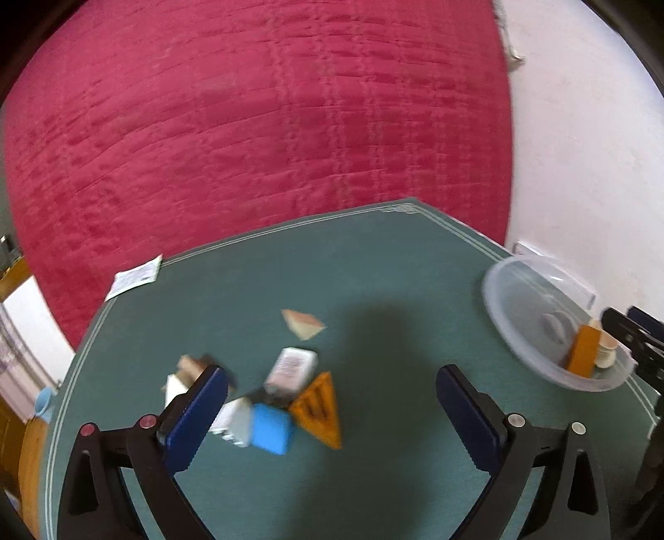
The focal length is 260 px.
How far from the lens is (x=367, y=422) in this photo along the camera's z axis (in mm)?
181

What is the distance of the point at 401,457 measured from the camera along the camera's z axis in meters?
0.15

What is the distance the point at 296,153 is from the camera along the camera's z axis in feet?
1.67

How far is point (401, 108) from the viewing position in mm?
505

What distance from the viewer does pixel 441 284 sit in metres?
0.31

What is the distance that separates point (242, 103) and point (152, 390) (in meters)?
0.54

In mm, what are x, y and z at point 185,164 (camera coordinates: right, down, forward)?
(-322, -277, 437)

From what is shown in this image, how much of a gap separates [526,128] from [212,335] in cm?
108.2

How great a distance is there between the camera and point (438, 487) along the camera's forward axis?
0.13 metres

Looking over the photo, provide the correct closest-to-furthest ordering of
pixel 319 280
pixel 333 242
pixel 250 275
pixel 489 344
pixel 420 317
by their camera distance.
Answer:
pixel 489 344 → pixel 420 317 → pixel 319 280 → pixel 250 275 → pixel 333 242

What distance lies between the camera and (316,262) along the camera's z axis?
388mm

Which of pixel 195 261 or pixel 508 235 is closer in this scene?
pixel 195 261

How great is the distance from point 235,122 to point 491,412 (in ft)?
1.97

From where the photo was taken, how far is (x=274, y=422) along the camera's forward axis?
0.17 m

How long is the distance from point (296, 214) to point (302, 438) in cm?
50.3

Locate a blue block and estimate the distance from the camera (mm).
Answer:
(272, 428), 164 mm

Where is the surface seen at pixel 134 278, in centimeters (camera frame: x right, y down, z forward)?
(-43.0, -3.0, 42.7)
